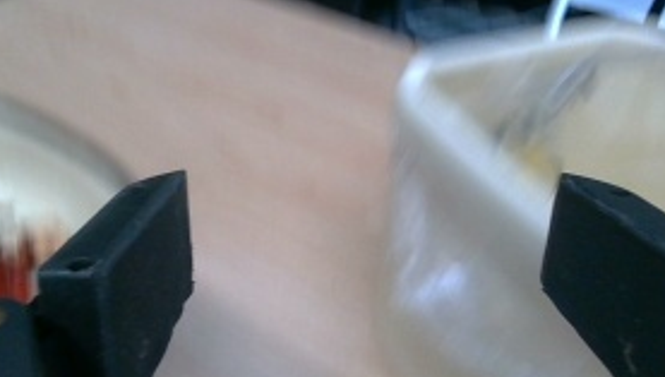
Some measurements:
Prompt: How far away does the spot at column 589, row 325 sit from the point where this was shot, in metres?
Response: 0.088 metres

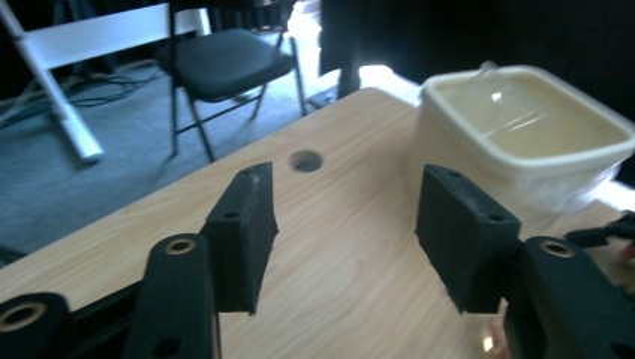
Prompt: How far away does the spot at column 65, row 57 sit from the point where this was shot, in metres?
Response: 1.419 metres

